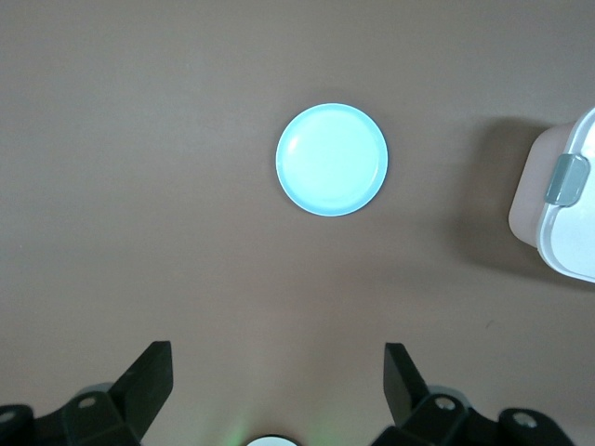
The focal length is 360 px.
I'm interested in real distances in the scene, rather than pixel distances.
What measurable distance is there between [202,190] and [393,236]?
34.8 cm

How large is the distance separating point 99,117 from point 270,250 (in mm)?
381

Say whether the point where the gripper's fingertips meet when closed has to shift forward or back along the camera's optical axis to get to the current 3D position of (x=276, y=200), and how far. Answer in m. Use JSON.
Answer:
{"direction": "forward", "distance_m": 0.471}

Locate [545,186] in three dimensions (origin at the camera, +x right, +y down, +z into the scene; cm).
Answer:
(34.2, -5.7, 49.9)

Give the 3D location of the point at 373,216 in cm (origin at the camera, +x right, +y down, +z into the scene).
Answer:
(12.7, -1.9, 63.1)

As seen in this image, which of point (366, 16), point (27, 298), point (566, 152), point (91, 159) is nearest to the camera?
point (566, 152)

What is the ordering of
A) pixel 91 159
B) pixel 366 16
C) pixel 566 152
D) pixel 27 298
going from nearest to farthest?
pixel 566 152 < pixel 366 16 < pixel 91 159 < pixel 27 298

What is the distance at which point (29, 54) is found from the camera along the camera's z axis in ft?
2.023

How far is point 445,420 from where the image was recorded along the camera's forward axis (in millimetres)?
97

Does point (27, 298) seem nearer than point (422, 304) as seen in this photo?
No

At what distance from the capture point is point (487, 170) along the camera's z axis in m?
0.606

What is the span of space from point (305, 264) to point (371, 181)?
18.7 cm

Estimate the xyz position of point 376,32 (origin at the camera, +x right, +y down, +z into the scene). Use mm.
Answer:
(122, -316, 579)

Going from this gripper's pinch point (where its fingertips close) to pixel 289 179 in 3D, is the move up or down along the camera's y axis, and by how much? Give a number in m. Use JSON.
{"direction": "up", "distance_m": 0.143}

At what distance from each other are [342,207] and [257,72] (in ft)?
0.880

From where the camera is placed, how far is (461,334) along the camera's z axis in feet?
2.160

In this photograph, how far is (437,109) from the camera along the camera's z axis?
0.594 meters

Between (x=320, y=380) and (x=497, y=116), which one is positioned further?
(x=320, y=380)

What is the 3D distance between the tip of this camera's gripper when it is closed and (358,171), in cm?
48.8

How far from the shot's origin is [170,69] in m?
0.608

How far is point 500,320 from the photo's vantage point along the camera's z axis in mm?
649

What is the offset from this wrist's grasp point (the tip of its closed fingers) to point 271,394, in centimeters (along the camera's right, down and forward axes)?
(-4.5, 26.5, 53.7)

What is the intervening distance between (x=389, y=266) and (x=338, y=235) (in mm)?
106

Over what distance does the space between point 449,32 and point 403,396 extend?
0.618m

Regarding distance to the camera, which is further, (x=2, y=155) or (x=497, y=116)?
(x=2, y=155)

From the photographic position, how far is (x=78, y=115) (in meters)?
0.630

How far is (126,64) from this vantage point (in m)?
0.611
